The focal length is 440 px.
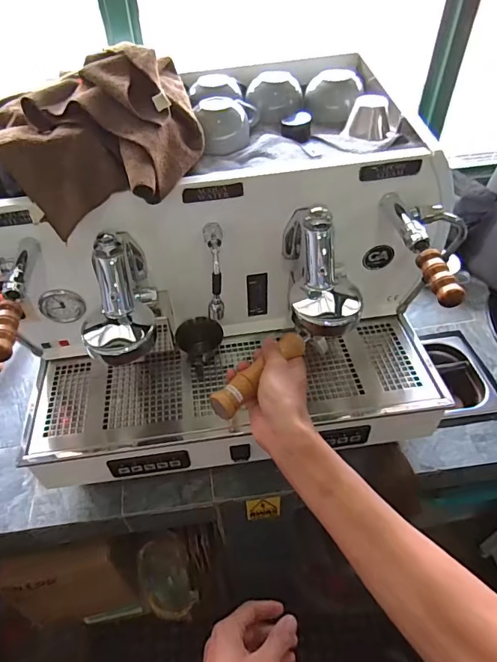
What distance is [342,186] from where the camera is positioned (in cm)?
57.9

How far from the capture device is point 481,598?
1.271 ft

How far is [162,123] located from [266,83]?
240mm

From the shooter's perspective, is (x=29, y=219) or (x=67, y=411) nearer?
(x=29, y=219)

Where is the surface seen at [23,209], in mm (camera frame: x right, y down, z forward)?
(-282, -153, 519)

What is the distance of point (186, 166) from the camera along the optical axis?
0.536m

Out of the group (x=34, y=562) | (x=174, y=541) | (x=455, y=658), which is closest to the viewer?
(x=455, y=658)

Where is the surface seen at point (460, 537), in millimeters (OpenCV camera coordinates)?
(662, 643, 1480)

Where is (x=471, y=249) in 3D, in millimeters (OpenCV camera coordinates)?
(495, -185, 1002)

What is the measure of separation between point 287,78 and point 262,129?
9.0cm

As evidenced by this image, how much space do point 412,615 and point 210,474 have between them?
399mm

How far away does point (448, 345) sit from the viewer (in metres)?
0.913

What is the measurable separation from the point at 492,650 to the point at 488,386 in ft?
1.864

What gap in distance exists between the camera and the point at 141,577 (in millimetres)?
1102

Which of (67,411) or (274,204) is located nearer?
(274,204)

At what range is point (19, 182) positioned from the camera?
52.4cm

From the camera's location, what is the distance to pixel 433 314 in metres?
0.947

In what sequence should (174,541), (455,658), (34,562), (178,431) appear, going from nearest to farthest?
1. (455,658)
2. (178,431)
3. (34,562)
4. (174,541)

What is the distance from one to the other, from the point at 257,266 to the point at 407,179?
0.765 feet

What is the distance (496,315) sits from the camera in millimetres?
995

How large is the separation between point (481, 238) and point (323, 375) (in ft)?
1.776

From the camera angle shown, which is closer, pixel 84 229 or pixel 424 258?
pixel 424 258

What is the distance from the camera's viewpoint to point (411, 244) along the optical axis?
540 mm
